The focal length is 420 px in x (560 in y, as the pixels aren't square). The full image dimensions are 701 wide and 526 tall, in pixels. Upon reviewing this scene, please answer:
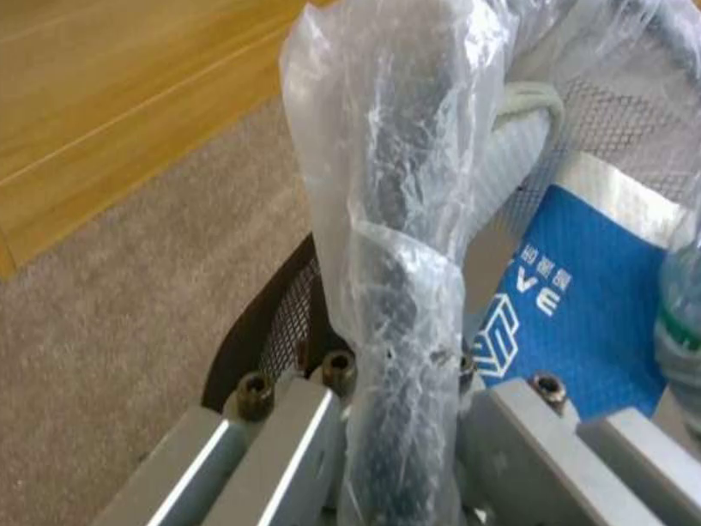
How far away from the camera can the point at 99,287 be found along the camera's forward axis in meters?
0.423

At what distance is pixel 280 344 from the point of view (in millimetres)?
132

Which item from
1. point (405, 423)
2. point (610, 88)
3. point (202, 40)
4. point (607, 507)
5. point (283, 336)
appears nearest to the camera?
point (607, 507)

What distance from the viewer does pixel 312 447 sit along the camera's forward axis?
0.270 ft

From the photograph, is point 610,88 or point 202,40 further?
point 202,40

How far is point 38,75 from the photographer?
1.296 feet

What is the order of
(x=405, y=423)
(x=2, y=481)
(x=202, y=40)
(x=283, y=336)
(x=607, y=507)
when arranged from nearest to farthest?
(x=607, y=507) < (x=405, y=423) < (x=283, y=336) < (x=2, y=481) < (x=202, y=40)

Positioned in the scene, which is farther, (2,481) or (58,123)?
(58,123)

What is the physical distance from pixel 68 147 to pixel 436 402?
41.2 cm

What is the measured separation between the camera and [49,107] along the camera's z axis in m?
0.384

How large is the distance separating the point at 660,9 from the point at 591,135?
41 mm

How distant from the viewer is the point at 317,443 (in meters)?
0.085

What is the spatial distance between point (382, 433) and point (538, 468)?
1.23 inches

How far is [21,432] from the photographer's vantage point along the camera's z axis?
1.142ft

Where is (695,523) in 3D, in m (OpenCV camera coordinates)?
(0.055, 0.031, 0.068)

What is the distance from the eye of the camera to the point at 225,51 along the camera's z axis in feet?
1.647

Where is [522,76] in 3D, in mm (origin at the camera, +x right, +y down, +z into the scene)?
(59, -48, 147)

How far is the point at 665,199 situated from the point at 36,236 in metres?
0.494

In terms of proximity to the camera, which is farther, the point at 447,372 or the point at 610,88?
the point at 610,88

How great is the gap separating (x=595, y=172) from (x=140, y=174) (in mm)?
459

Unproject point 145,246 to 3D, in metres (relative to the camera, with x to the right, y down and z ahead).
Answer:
(-0.231, -0.014, 0.461)

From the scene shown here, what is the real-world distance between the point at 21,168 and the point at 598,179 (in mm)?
428

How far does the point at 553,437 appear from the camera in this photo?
80 millimetres
